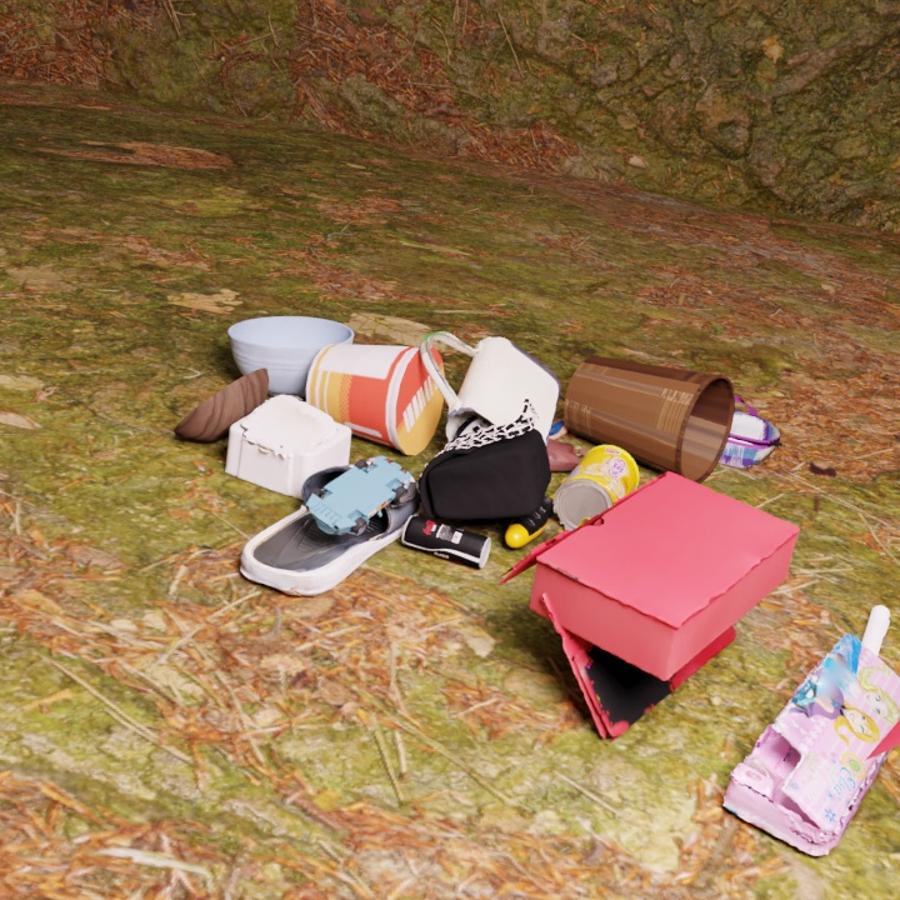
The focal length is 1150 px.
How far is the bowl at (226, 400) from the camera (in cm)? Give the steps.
Edges: (184, 439), (266, 369)
Physical span ~ 11.5 cm
Apparent span = sqrt((266 - 184)**2 + (439 - 369)**2) = 108 px
Depth = focal length * physical span / apparent span = 1150 * 11.5 / 108 = 122.5 cm
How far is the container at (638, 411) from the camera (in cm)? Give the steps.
Edges: (568, 383), (729, 434)
Physical span ~ 20.1 cm
Apparent span = sqrt((729 - 568)**2 + (434 - 383)**2) = 169 px
Depth = focal length * physical span / apparent span = 1150 * 20.1 / 169 = 136.8 cm
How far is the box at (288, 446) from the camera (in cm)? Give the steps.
Edges: (227, 446), (351, 446)
Physical span ~ 12.8 cm
Apparent span = 351 - 227 = 124 px
Depth = focal length * physical span / apparent span = 1150 * 12.8 / 124 = 118.7 cm
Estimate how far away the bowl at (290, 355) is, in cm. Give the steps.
Edges: (228, 334), (354, 334)
Physical span ~ 15.3 cm
Apparent span = 354 - 228 = 126 px
Depth = focal length * physical span / apparent span = 1150 * 15.3 / 126 = 139.6 cm
